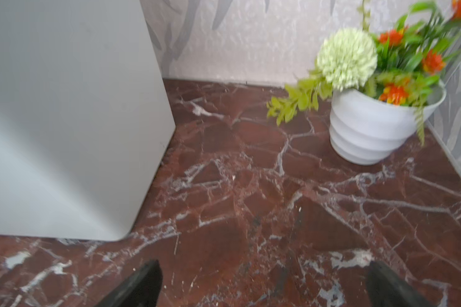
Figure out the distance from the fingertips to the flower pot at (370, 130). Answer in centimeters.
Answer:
Roughly 23.3 cm.
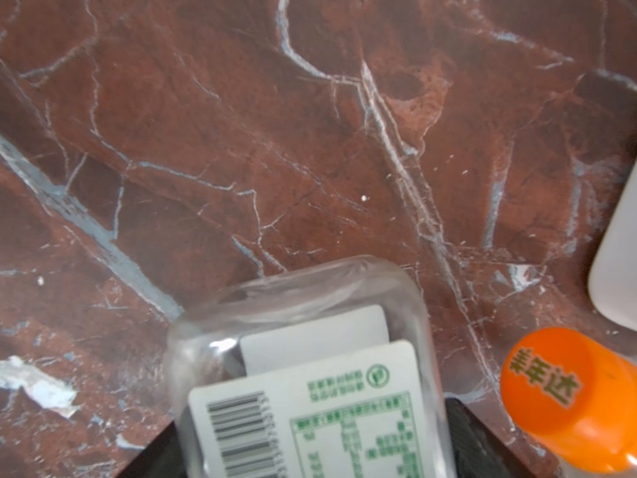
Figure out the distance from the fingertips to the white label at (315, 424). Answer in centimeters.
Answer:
Roughly 3.3 cm.
